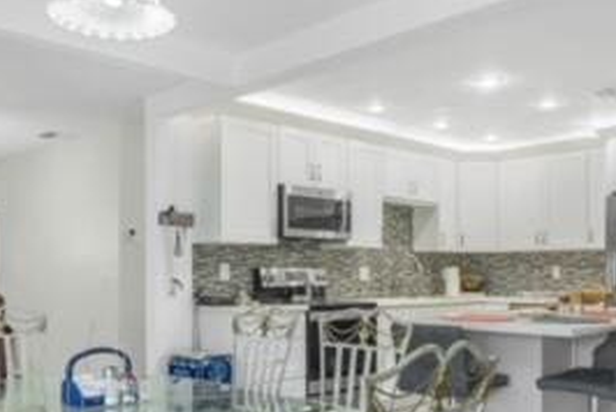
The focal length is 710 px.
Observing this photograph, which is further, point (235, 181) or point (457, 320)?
point (235, 181)

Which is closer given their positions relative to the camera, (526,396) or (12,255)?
(526,396)

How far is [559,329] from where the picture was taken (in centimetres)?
303

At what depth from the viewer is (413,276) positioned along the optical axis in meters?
7.23

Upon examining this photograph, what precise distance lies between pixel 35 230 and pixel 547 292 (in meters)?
5.11

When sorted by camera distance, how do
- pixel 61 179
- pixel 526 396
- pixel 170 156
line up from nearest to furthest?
pixel 526 396 → pixel 170 156 → pixel 61 179

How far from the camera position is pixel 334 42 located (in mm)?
3684

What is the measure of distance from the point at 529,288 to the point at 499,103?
2.48 meters

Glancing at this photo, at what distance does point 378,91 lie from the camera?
5245mm

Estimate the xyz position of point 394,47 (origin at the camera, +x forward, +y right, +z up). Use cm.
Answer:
(355, 43, 76)

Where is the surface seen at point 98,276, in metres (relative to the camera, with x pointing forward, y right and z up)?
(5.96, -1.75, -0.61)

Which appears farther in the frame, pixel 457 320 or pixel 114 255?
pixel 114 255

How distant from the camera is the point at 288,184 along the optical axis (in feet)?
18.5

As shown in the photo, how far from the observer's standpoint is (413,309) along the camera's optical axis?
19.8 ft

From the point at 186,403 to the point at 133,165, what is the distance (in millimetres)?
3130

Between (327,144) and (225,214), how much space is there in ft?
4.01

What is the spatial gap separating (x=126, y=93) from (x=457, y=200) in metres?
3.63

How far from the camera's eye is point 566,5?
3.54 meters

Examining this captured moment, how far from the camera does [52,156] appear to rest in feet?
22.7

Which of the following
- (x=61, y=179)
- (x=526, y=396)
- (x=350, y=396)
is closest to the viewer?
(x=350, y=396)

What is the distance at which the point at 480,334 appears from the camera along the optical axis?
3.58m

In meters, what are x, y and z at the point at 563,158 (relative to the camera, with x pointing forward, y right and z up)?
(6.72, 2.42, 0.43)

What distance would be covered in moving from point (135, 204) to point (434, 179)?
3.03 metres
